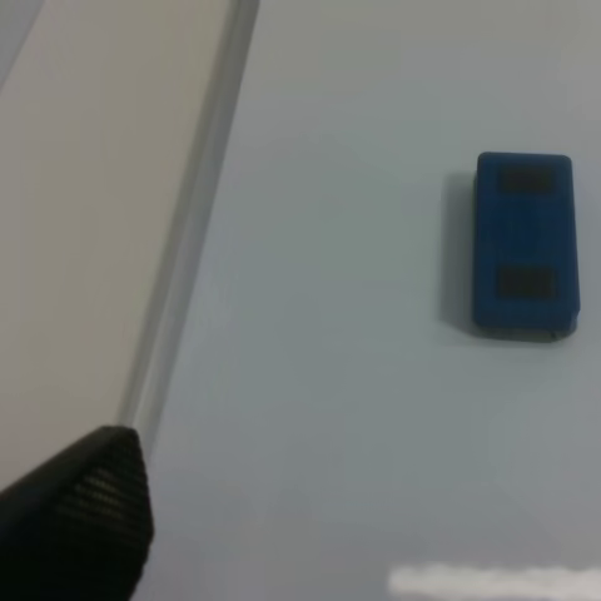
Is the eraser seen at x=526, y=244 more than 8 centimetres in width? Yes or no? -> No
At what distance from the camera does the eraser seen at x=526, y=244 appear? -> Approximately 16.5 inches
